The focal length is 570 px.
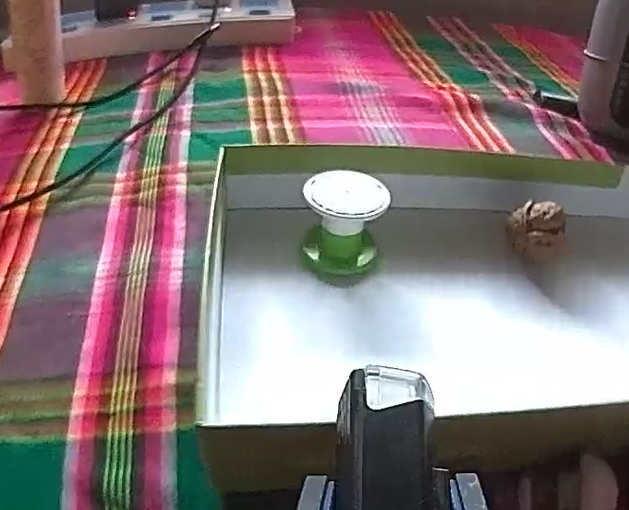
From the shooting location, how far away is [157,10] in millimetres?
462

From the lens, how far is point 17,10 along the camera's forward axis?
321 millimetres

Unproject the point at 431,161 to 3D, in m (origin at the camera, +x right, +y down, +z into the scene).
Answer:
(0.054, -0.045, 0.262)

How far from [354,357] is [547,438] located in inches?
2.94

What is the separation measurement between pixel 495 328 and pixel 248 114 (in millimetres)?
211

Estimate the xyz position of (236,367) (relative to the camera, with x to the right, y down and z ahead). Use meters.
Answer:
(-0.028, 0.039, 0.196)

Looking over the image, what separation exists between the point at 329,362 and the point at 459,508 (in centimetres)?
10.5

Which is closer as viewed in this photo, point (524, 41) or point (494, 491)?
point (494, 491)

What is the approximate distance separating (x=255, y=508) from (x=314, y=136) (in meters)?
0.22

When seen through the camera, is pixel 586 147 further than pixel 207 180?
Yes

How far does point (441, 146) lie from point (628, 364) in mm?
175

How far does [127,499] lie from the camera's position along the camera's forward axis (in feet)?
0.52

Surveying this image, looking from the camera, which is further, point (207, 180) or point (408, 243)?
point (207, 180)

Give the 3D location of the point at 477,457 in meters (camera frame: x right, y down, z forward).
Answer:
(0.049, 0.062, 0.160)

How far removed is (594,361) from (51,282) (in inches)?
9.05

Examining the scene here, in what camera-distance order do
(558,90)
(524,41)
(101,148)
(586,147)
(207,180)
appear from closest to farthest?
(207,180) < (101,148) < (586,147) < (558,90) < (524,41)

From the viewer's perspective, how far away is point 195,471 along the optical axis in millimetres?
166

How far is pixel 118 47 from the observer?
0.44 metres

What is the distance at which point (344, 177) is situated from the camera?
237 mm

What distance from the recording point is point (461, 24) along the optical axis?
565 millimetres

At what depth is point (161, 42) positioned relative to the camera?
0.44m

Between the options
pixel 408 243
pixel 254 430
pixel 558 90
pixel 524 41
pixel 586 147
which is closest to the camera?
pixel 254 430

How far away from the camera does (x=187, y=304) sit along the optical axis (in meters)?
0.22
